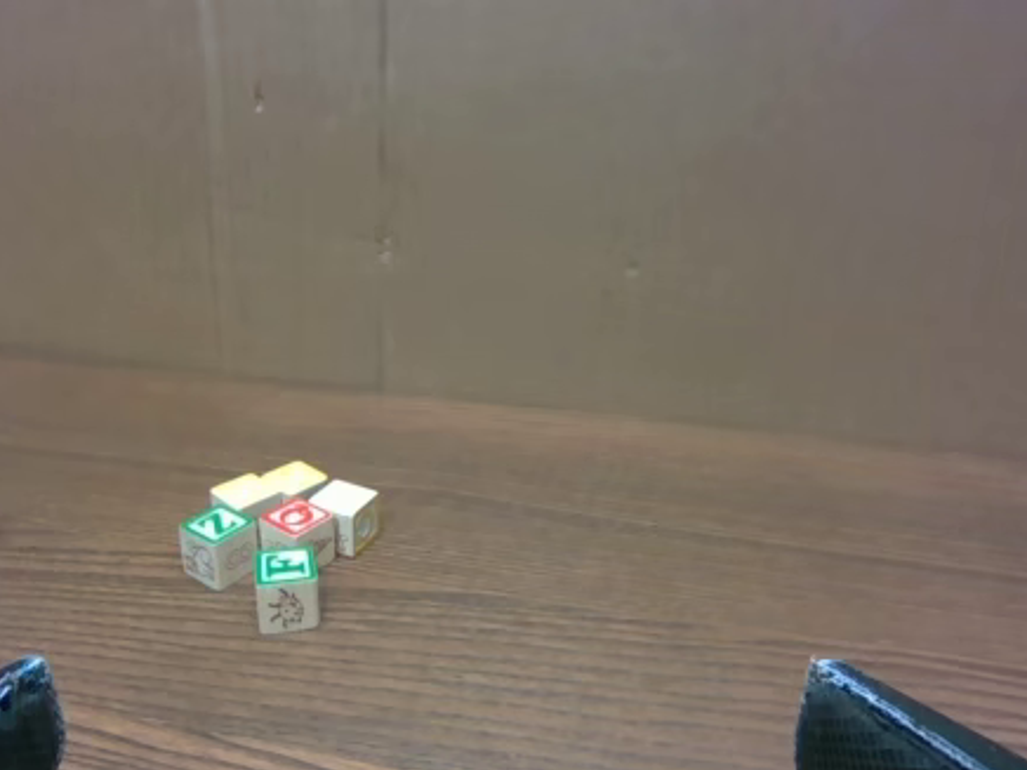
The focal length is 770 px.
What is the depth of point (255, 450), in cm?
55.7
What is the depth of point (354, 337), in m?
0.64
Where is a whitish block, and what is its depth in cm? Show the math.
Pixel: (220, 533)
Endpoints: (214, 509), (225, 586)
Size in the image = √((225 − 214)² + (586 − 509)²) = 78 px
Physical size ≈ 4.2 cm
Depth = focal length × physical size ÷ size in the image = 770 × 4.2 ÷ 78 = 41.5 cm
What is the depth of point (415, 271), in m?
0.60
